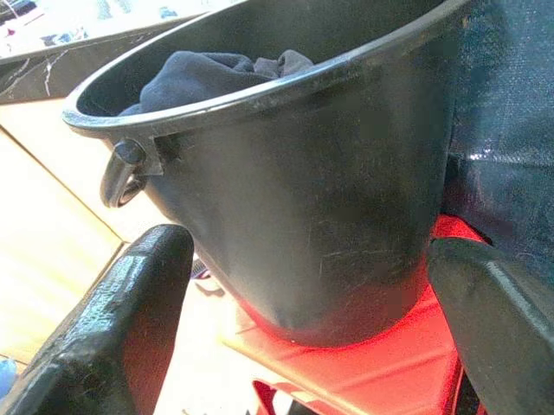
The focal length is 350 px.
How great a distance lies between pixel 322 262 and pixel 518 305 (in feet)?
0.539

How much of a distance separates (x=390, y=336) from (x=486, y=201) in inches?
6.41

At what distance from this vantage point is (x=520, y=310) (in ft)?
0.208

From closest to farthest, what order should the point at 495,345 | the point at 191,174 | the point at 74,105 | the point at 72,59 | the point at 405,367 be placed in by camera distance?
1. the point at 495,345
2. the point at 191,174
3. the point at 74,105
4. the point at 405,367
5. the point at 72,59

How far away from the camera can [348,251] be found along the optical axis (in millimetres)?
223

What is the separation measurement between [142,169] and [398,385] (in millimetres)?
257

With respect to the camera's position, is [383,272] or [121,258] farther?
[383,272]

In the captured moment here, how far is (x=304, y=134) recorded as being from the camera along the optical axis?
0.152 m

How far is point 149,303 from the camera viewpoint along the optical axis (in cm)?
6.7

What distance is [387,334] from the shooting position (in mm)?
313

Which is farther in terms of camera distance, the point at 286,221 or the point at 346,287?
the point at 346,287

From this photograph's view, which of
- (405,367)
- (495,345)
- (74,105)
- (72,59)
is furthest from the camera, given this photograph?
(72,59)

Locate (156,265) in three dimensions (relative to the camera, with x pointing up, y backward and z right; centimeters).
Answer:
(-1.2, -7.4, -2.6)

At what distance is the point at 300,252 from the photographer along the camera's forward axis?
218 millimetres

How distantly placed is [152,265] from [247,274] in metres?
0.184

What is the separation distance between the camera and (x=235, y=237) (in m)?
0.213

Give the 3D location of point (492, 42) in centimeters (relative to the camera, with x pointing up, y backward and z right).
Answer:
(12.6, -26.9, 16.3)

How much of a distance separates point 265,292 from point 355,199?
0.378 feet

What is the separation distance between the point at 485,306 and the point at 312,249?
0.473 feet

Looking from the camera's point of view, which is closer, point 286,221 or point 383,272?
point 286,221

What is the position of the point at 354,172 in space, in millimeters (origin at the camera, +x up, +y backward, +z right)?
(17, -178, 37)

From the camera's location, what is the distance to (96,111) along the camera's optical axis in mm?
256

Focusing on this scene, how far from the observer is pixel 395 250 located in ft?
0.799
